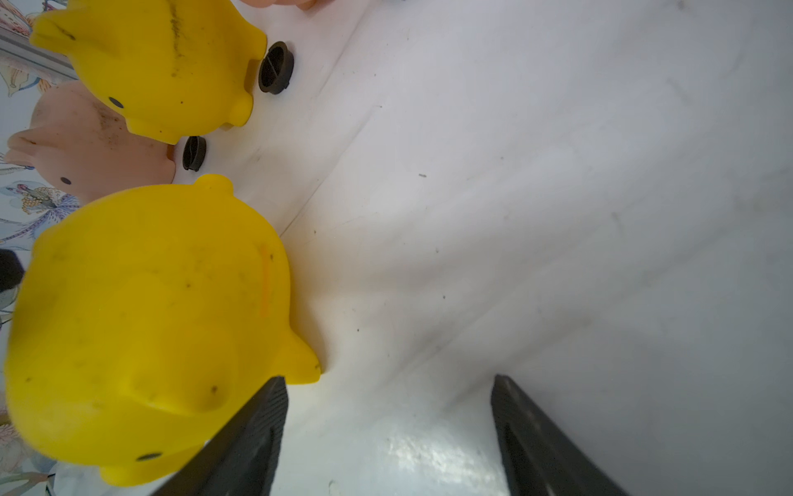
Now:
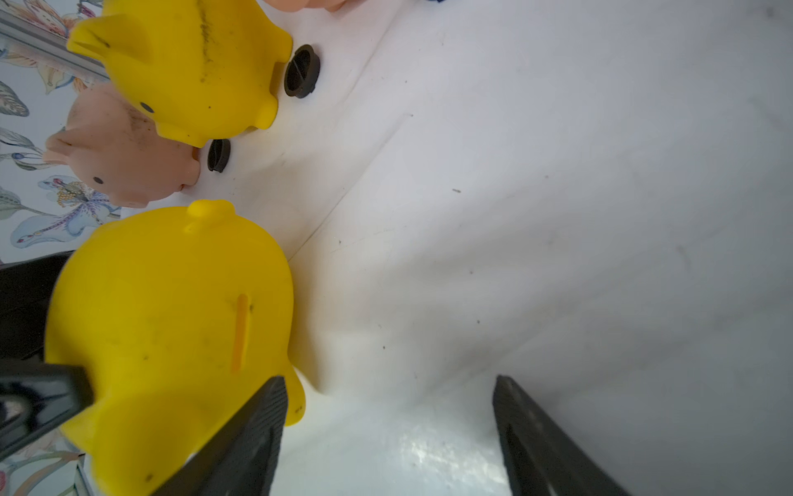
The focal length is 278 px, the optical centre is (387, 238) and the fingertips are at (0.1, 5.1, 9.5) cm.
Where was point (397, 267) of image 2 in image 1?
[371, 250]
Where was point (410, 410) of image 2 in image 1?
[384, 386]
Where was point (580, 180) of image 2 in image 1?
[530, 159]
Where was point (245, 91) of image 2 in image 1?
[218, 87]
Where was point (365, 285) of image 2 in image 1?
[341, 270]
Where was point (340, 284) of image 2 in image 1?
[318, 270]
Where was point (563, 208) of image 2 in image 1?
[516, 186]
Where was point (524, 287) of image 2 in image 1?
[484, 261]
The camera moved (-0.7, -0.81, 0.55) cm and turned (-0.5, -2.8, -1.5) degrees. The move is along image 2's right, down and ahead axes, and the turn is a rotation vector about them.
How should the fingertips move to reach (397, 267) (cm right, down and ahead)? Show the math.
Match in image 1: (371, 250)
Lens distortion: small, but non-square pixels can throw off triangulation
Estimated depth ≈ 13.6 cm
Right of the camera = (x - centre x) · depth / focal length = (397 - 387) · 13.6 / 278 = 0.5 cm
Down from the camera = (y - centre y) · depth / focal length = (267 - 238) · 13.6 / 278 = 1.4 cm
From the fingertips = (right, down, depth) - fingertips = (0.5, 1.4, 13.6) - (0.1, 5.1, 9.5) = (0.4, -3.7, 4.1) cm
Between the fingers? no
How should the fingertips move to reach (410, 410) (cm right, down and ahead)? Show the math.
Match in image 1: (384, 386)
Lens distortion: small
Corrected for the turn = (384, 386) rotated by (0.5, 2.8, 1.5) degrees = (394, 383)
Shift in y = 383 - 410 = -27 px
Pixels from centre = 383 - 238 = 145 px
Depth = (focal length · move down - pixels from centre · move ahead) / shift = (278 · (-0.81) - 145 · 0.55) / (-27) = (-225.18 - 79.75) / (-27) = -304.93 / (-27) = 11.3 cm
Right of the camera ≈ 1.0 cm
Down from the camera ≈ 6.6 cm
From the fingertips = (right, down, depth) - fingertips = (1.0, 6.6, 11.3) - (0.1, 5.1, 9.5) = (0.9, 1.5, 1.8) cm
Between the fingers? no
